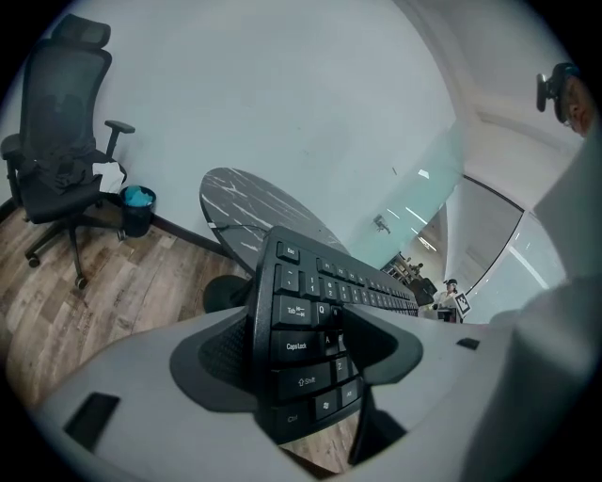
depth to the spot at (367, 174) - 96 cm
depth to the spot at (284, 350) - 8 cm
the spot at (366, 233) z-depth - 133 cm
the spot at (180, 273) camera depth - 74 cm
farther target (the spot at (347, 270), the spot at (210, 270)) - the spot at (210, 270)
the spot at (307, 195) distance to camera - 96 cm
est. distance the spot at (284, 350) to the spot at (210, 270) - 107 cm
distance from the spot at (367, 174) to the spot at (347, 270) - 109 cm
